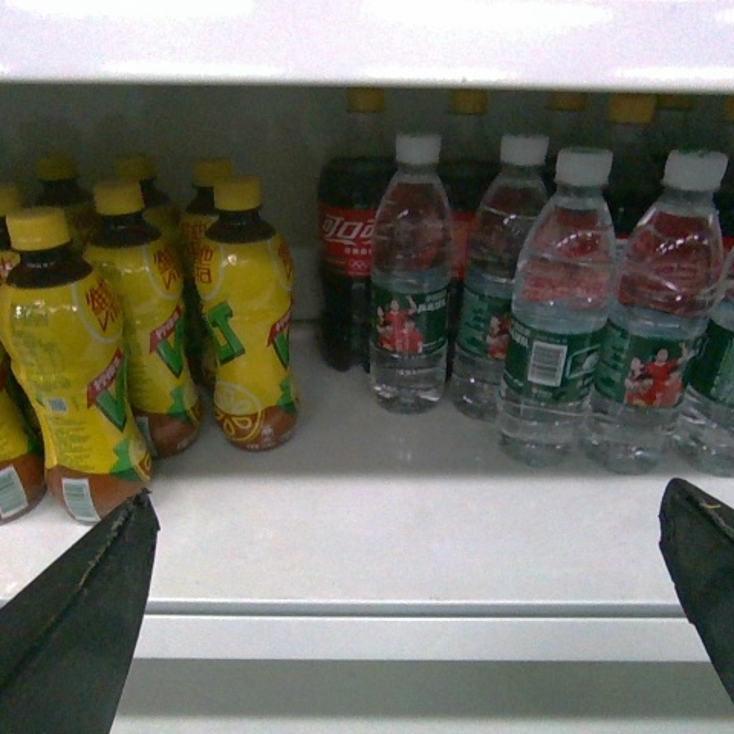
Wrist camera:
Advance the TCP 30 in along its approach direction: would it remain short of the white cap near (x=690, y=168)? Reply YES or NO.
NO
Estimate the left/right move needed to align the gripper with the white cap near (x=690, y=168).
Compared with the fingertips, the white cap near (x=690, y=168) sits off to the side by 19.1 cm to the right.
